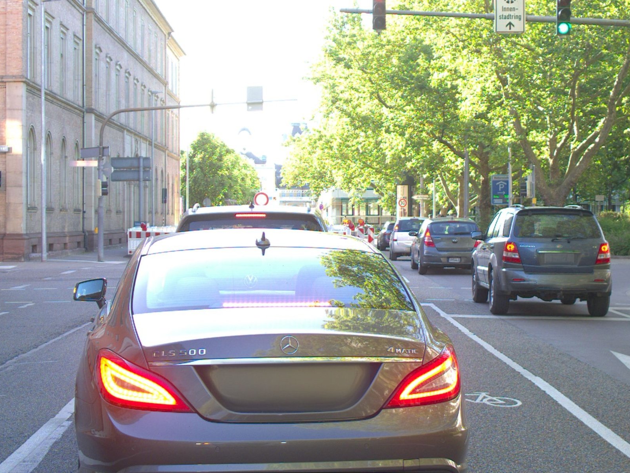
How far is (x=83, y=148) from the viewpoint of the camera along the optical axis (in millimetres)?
53778

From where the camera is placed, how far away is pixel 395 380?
578 cm

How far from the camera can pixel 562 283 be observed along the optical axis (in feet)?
66.6

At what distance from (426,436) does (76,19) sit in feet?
158

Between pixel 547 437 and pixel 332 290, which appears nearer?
pixel 332 290

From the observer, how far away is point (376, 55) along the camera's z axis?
232 feet

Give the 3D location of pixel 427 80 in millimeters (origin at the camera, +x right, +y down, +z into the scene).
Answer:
(5398, -7464, 64919)

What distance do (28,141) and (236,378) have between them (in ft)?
130

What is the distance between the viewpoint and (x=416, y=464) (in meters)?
5.73

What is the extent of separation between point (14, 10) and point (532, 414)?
36.7 m

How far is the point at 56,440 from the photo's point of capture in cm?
933

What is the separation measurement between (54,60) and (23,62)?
1005mm

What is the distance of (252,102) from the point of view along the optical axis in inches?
1884

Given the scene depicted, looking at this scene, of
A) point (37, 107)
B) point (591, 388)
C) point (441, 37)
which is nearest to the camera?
point (591, 388)

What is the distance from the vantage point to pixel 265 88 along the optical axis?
48.0 metres

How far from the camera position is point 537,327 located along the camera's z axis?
19.2 meters

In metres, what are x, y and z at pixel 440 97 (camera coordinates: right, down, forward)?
(6.31, -6.89, 67.61)

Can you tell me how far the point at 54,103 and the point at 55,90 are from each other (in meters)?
0.42

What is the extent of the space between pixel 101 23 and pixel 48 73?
1036 cm

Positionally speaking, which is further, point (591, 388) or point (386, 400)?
point (591, 388)

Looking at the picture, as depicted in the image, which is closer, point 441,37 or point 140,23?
point 441,37

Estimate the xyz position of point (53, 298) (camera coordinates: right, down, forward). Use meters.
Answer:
(-4.95, 1.17, 25.60)

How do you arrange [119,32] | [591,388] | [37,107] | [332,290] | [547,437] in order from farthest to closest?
[119,32] > [37,107] > [591,388] > [547,437] > [332,290]
